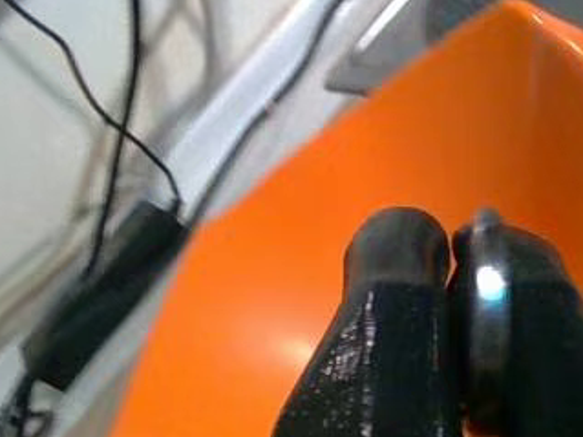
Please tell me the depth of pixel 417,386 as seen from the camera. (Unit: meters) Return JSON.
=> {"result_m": 0.065}
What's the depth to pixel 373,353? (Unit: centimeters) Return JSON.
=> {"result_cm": 6.8}
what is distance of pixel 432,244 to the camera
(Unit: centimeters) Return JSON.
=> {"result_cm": 8.9}
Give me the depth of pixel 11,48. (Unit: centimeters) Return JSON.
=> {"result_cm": 52.2}
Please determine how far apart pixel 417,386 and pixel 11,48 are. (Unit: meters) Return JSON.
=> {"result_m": 0.514}
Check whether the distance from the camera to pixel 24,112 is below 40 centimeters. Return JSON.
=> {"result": false}
